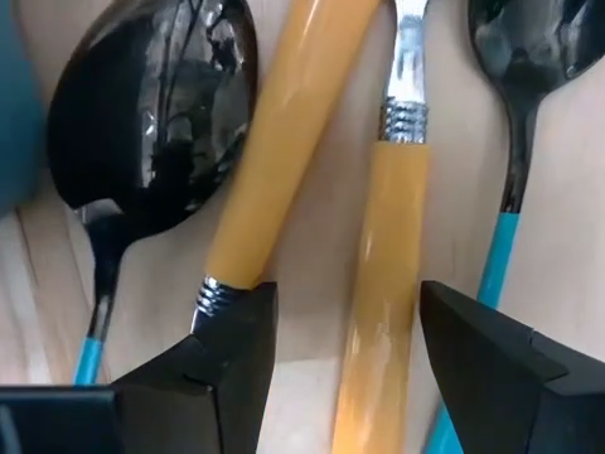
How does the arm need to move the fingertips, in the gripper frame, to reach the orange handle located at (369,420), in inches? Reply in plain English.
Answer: My fingers reach the orange handle located at (369,420) once I move 0.2 inches to the right, 1.2 inches down and 0.4 inches back.
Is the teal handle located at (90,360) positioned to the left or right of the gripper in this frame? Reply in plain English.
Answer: The teal handle located at (90,360) lies to the gripper's left.
